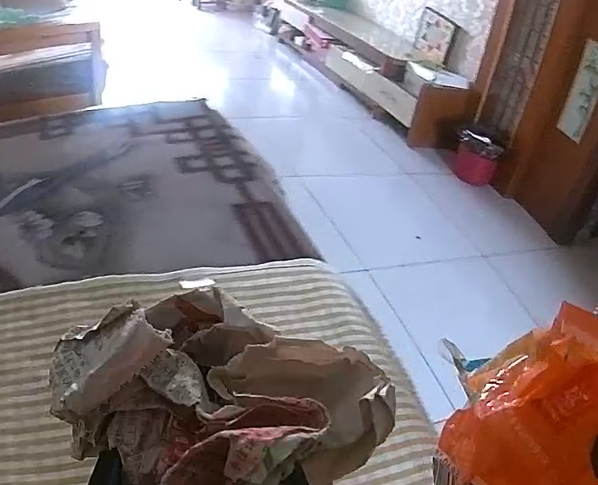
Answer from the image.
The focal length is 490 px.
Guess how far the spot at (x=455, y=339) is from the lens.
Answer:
About 148.4 cm
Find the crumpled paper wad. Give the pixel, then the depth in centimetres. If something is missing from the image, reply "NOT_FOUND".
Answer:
(x=223, y=423), 9.4 cm
